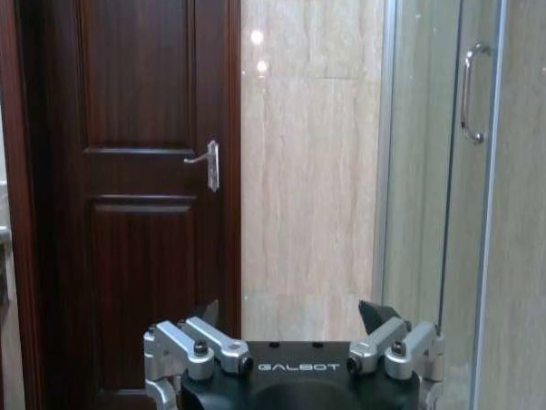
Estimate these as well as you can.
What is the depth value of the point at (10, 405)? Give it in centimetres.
106.4 cm
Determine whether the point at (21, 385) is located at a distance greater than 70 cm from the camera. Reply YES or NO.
YES
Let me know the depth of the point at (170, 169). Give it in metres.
1.120 m
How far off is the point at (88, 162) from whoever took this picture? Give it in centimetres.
111.0 cm
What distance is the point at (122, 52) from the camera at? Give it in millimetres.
1095 mm
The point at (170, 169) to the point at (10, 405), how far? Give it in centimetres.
86.7 cm
